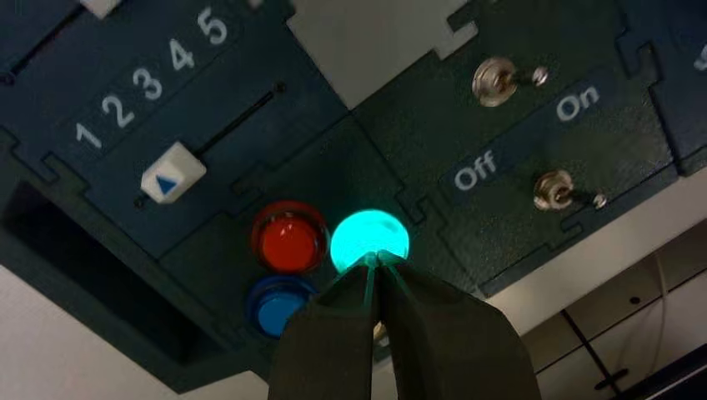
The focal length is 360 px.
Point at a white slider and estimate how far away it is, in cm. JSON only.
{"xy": [172, 172], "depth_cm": 12.3}
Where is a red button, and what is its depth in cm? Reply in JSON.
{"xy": [288, 241], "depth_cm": 14.3}
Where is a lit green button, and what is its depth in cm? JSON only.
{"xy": [368, 236], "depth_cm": 14.7}
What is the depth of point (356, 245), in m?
0.147
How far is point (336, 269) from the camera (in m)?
0.160
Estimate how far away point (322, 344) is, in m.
0.072
